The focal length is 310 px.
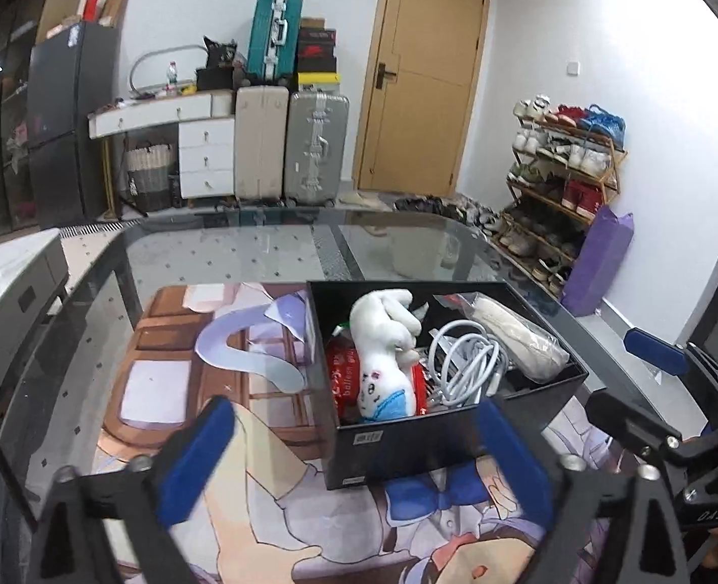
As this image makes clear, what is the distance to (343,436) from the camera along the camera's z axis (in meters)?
0.12

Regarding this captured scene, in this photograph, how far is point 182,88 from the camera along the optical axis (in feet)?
4.22

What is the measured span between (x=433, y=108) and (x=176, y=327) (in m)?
2.51

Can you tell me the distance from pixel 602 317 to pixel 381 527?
1.73 m

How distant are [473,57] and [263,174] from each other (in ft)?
6.42

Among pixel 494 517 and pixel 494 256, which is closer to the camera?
pixel 494 517

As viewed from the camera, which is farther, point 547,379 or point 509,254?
point 509,254

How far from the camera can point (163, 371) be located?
0.679 ft

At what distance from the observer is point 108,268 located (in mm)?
362

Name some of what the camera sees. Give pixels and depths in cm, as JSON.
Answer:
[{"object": "black box", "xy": [400, 444], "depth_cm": 13.6}]

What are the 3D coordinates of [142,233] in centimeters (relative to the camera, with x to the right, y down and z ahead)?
(-39.6, -11.4, 46.2)

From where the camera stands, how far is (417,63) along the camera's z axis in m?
1.87

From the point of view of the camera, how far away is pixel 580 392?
0.811 feet

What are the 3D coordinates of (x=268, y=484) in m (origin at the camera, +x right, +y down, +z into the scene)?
(-0.054, 0.114, 0.152)

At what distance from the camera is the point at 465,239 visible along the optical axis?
23.97 inches

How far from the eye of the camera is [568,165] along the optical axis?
1167 millimetres

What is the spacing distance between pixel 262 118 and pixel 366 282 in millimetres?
1698

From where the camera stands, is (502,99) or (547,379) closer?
(547,379)
